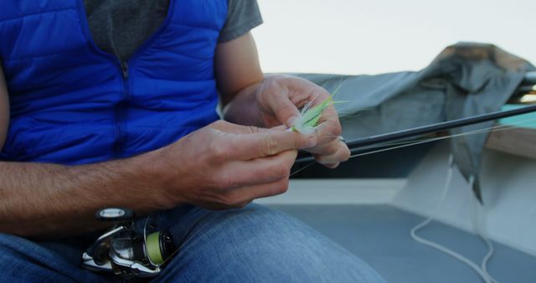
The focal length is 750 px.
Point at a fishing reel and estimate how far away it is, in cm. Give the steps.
Position in the image: (128, 247)
Edge pixels: (91, 244), (174, 251)
Apparent span = sqrt((174 - 91)^2 + (251 - 244)^2) = 83 px
Actual span ≈ 9.6 cm
Distance = focal length * actual span / apparent span = 750 * 9.6 / 83 = 86.7 cm
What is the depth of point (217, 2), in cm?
103.7
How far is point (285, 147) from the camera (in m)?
0.83
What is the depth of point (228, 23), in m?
1.10
